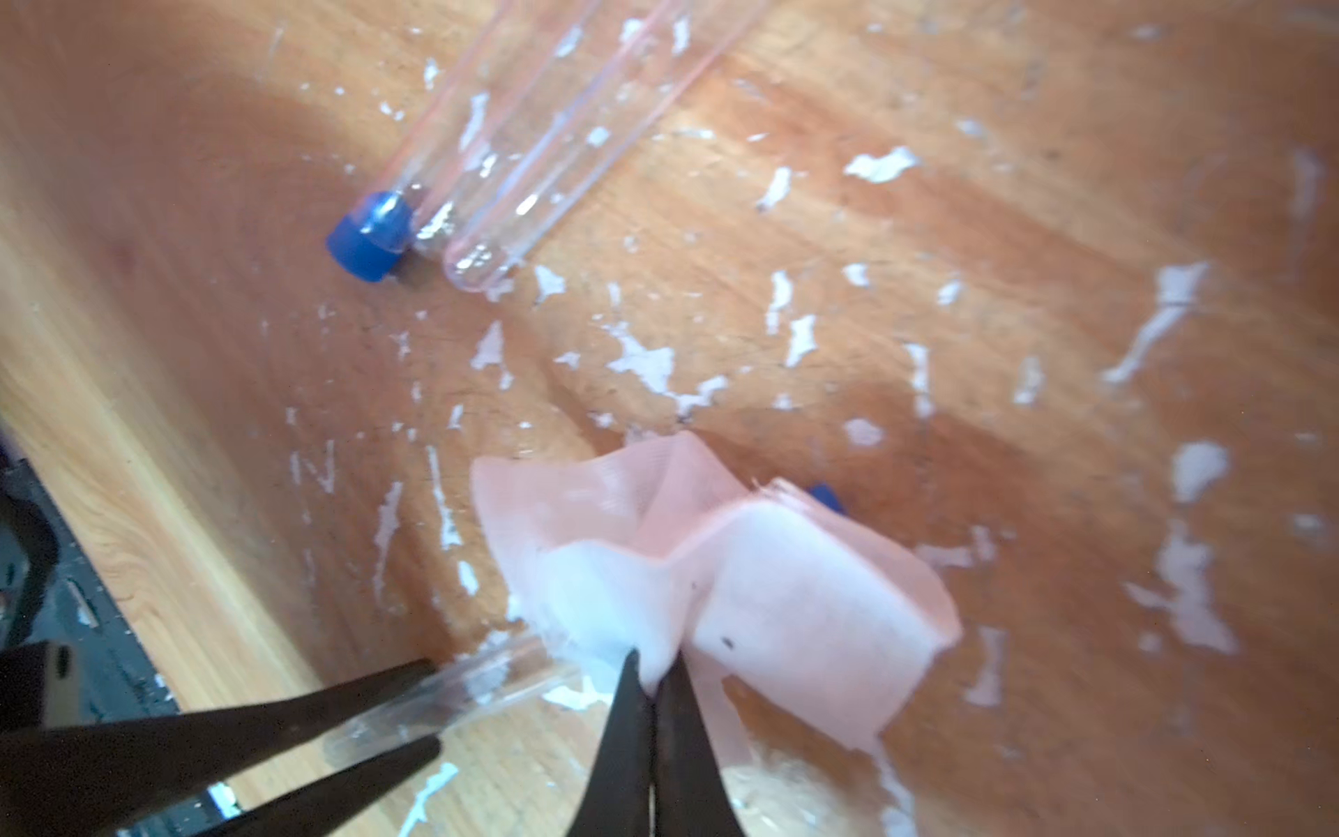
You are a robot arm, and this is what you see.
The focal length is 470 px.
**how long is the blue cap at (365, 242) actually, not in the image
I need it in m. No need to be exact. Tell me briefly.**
Lengthwise, the blue cap at (365, 242) comes in at around 0.02 meters.

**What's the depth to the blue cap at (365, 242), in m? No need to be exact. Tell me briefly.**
The blue cap at (365, 242) sits 0.13 meters from the camera.

